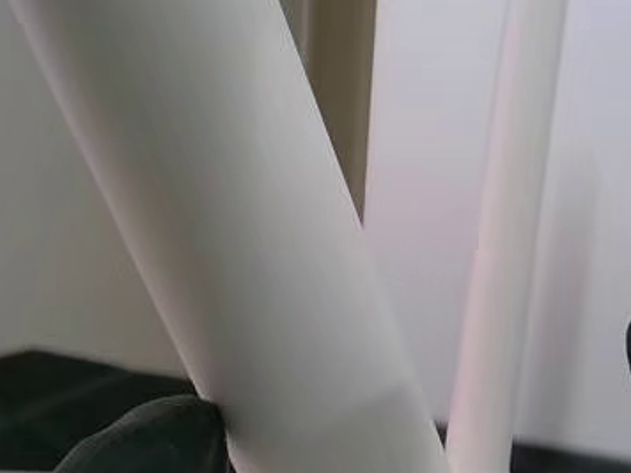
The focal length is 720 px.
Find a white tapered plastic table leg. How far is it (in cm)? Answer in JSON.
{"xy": [146, 7], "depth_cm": 7.8}
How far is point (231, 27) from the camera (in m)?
0.083
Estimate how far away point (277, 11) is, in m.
0.091
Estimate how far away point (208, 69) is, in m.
0.082
